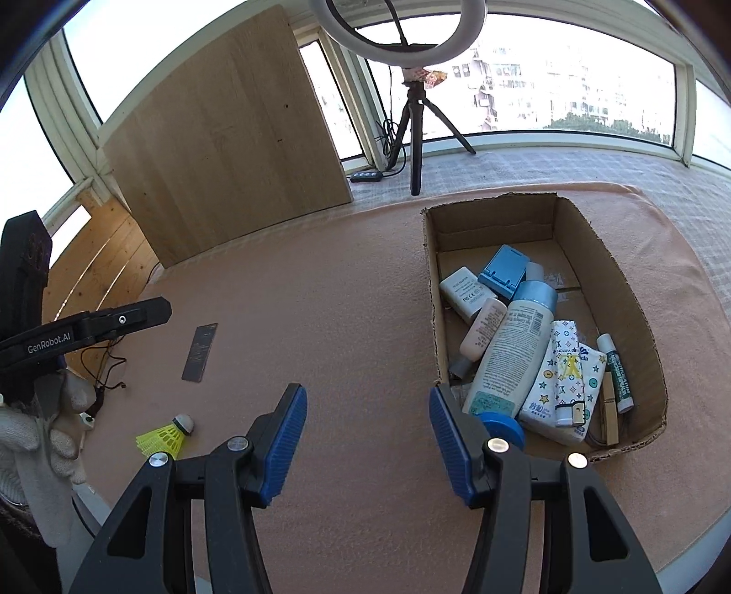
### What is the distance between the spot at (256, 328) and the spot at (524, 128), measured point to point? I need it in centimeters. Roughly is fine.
66cm

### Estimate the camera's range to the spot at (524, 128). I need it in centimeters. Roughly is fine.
44cm

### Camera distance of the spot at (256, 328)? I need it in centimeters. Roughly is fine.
35cm

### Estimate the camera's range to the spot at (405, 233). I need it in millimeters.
370mm

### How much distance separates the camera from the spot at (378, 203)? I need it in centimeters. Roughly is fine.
44cm

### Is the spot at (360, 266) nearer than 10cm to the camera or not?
no

